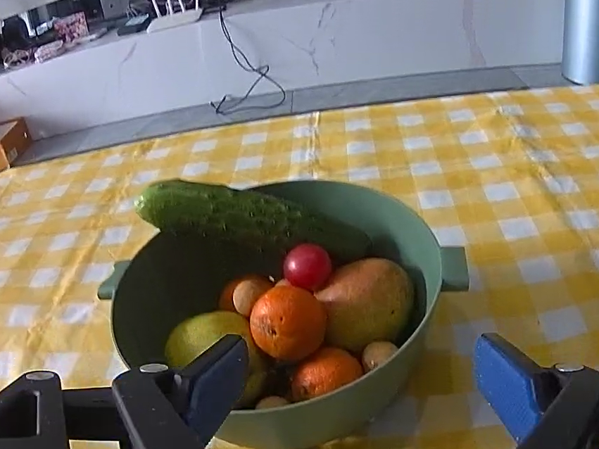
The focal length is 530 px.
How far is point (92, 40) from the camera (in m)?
1.71
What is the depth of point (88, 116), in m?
1.75
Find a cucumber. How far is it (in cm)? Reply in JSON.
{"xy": [232, 217], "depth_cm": 32.2}
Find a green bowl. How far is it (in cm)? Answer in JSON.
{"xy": [364, 403], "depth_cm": 24.7}
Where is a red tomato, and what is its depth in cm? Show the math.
Position in the image: (307, 267)
Edges: (285, 256), (331, 276)
Apparent size = √((331 − 285)² + (276 − 256)²) = 50 px
Physical size ≈ 3.0 cm
Distance from the camera = focal length × physical size ÷ apparent size = 530 × 3.0 ÷ 50 = 31.8 cm
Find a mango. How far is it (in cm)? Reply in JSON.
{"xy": [369, 302], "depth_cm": 29.8}
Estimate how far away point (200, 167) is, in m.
0.57
